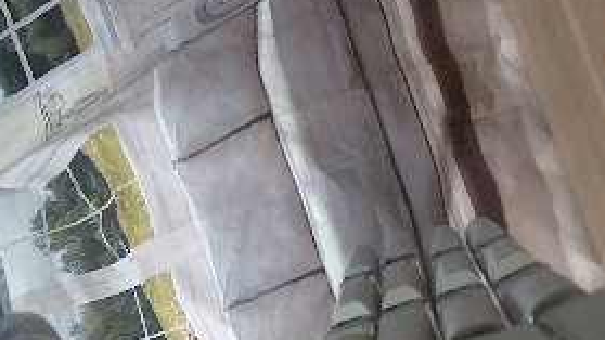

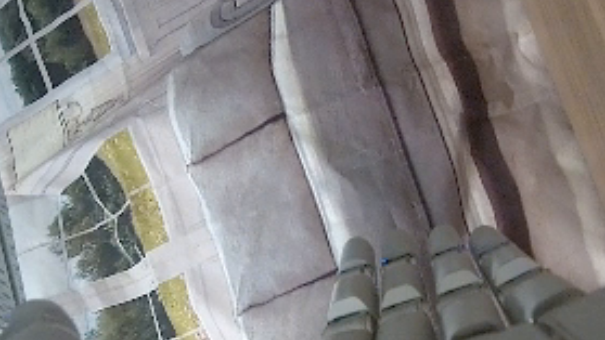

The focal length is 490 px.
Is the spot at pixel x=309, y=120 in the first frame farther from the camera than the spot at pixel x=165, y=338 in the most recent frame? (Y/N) N
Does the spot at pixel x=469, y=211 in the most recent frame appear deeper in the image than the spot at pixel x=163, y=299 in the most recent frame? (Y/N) N
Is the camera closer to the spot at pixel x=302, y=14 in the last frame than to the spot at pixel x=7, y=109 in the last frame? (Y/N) Y
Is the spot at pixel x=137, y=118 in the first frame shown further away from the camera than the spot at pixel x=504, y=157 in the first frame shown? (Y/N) Y
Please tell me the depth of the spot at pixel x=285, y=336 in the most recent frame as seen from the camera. 55.7 centimeters
